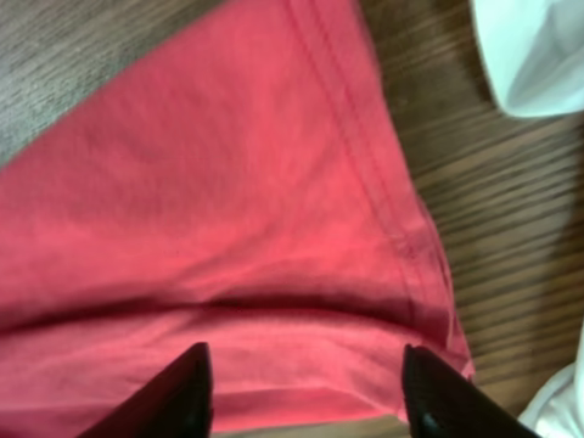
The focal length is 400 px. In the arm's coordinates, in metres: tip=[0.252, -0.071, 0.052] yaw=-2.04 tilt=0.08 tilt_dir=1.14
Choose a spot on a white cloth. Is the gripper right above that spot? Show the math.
White cloth: pixel (578, 54)
Spot straight below the gripper: (329, 241)
Gap right in the picture ≈ 0.068 m
Gap up in the picture ≈ 0.068 m
Picture right, in the arm's axes = (cos(yaw), sin(yaw)) = (cos(-2.04), sin(-2.04)) = (-0.452, -0.892)
Picture up, in the arm's axes = (-sin(yaw), cos(yaw)) = (0.892, -0.452)
Move = gap right × picture right + gap up × picture up = 0.068 × (-0.452, -0.892) + 0.068 × (0.892, -0.452) = (0.030, -0.091) m
New position = tip + move = (0.252, -0.071) + (0.030, -0.091) = (0.282, -0.162) m
Length of the move = √(0.030² + (-0.091)²) = 0.096 m
Lined up (within 0.02 m)? 0.096 ≥ 0.02, so no
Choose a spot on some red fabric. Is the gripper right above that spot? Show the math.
Red fabric: pixel (205, 214)
Spot straight below the gripper: (329, 241)
Gap right in the picture ≈ -0.047 m
Gap up in the picture ≈ 0.010 m
Picture right, in the arm's axes = (cos(yaw), sin(yaw)) = (cos(-2.04), sin(-2.04)) = (-0.452, -0.892)
Picture up, in the arm's axes = (-sin(yaw), cos(yaw)) = (0.892, -0.452)
Move = gap right × picture right + gap up × picture up = -0.047 × (-0.452, -0.892) + 0.010 × (0.892, -0.452) = (0.030, 0.037) m
New position = tip + move = (0.252, -0.071) + (0.030, 0.037) = (0.282, -0.034) m
Length of the move = √(0.030² + 0.037²) = 0.048 m
Lined up (within 0.02 m)? 0.048 ≥ 0.02, so no
